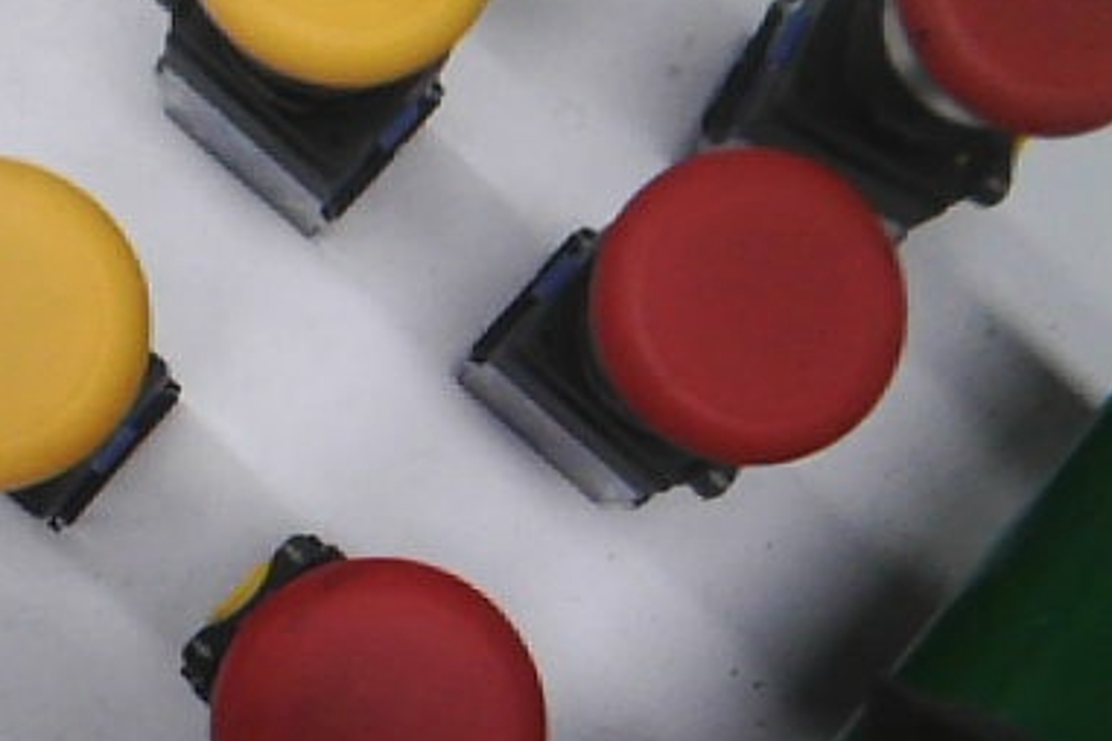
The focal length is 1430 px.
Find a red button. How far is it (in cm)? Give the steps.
Location: (377, 698)
Opposite edges: (211, 727), (544, 727)
Span in the image = 544 - 211 = 333 px
Physical span ≈ 3.8 cm
Depth = focal length × physical span / span in the image = 1430 × 3.8 / 333 = 16.3 cm
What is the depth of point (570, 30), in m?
0.25
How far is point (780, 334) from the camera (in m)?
0.17
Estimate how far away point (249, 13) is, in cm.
16.5
